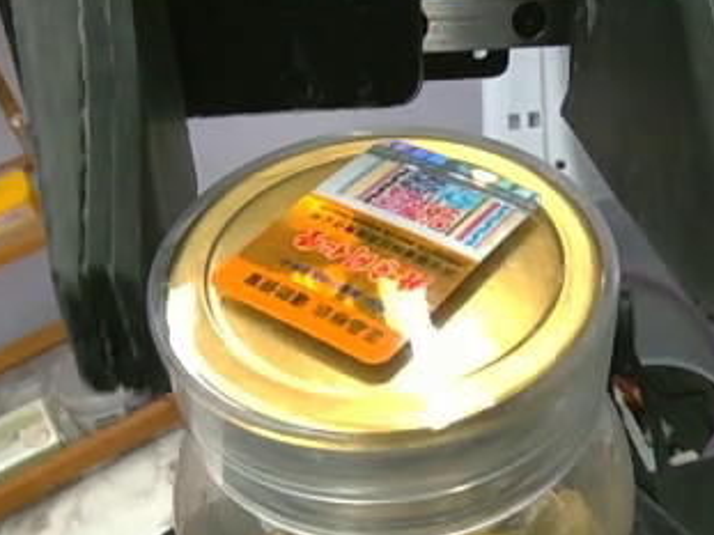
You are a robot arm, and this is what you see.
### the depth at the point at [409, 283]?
Around 6.9 cm

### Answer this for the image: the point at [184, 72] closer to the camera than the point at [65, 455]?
Yes

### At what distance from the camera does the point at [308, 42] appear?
Around 14.8 cm

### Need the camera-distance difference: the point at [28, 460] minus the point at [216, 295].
Around 54.3 cm

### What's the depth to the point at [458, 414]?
Around 6.1 cm

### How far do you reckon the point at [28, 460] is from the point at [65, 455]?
Around 2.3 cm

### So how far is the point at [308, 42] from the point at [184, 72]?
Around 2.0 cm

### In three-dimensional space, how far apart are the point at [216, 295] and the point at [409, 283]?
Around 1.5 cm

